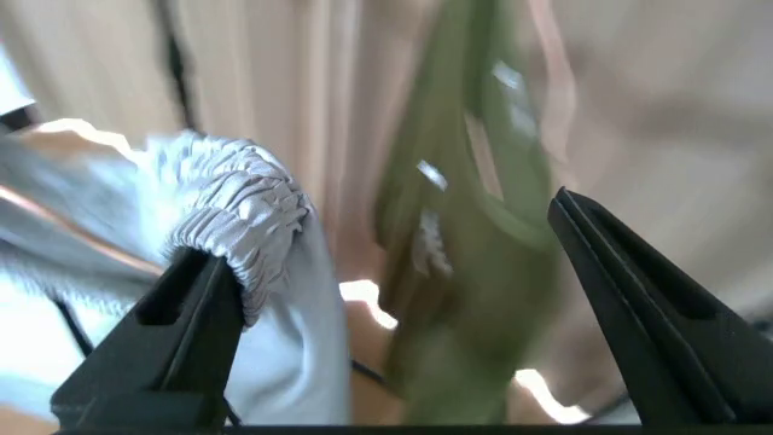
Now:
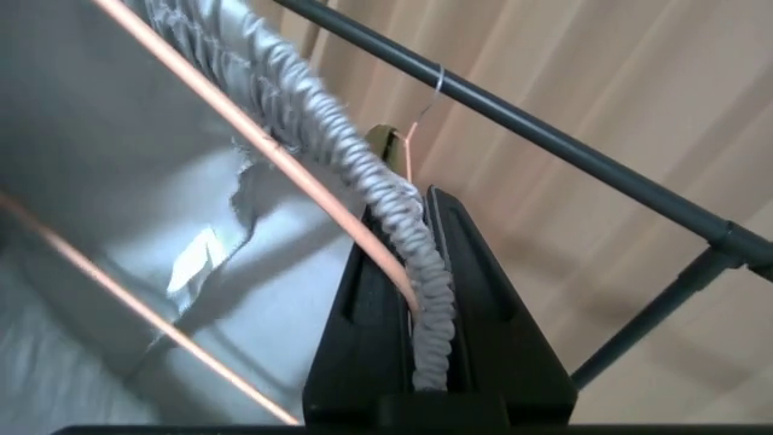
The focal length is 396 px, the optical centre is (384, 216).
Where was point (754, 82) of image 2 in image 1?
out of view
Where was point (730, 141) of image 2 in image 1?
out of view
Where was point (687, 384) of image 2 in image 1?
out of view
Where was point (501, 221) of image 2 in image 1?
[645, 85]
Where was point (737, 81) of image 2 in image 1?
out of view
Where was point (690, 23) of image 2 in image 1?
out of view
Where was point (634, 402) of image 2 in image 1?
out of view
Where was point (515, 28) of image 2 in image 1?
out of view
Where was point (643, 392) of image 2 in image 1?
out of view
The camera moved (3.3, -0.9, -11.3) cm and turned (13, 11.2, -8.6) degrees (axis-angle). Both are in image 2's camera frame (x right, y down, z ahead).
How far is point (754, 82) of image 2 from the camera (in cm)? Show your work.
Same point in image 1: out of view, so can't triangulate
Estimated depth ≈ 46.4 cm
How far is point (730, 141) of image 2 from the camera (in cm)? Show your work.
Same point in image 1: out of view, so can't triangulate
Estimated depth ≈ 49.9 cm
